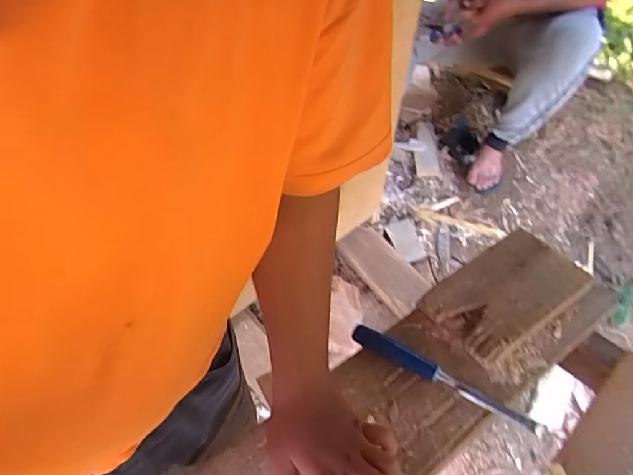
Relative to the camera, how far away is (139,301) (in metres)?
0.258

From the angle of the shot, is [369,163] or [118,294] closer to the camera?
[118,294]

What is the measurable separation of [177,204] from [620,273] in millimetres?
1847

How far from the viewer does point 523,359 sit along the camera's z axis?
0.558 metres

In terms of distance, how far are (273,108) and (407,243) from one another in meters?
1.297

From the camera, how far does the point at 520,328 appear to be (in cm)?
55.6

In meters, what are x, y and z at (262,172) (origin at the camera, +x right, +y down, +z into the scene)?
(-0.034, -0.040, 0.294)

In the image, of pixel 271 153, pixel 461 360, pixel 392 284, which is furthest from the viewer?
pixel 392 284

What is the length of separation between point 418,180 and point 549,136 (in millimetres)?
564

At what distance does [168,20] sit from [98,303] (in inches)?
5.60

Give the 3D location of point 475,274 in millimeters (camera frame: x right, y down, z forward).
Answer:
(206, 48, 614)

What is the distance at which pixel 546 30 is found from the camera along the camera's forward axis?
1469mm

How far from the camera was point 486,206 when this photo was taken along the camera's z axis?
1.672 m

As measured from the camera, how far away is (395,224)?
1580 millimetres

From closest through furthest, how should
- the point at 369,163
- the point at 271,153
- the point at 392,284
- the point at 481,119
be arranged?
1. the point at 271,153
2. the point at 369,163
3. the point at 392,284
4. the point at 481,119

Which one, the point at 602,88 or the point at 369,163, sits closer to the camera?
the point at 369,163

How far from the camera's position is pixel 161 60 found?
0.190m

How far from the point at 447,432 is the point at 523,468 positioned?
104.4cm

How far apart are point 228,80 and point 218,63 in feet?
0.039

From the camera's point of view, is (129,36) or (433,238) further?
(433,238)

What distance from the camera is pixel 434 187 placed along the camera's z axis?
5.563 ft

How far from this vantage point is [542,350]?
57.0 cm

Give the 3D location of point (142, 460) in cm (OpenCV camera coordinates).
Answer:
(-16.9, 21.7, 46.1)
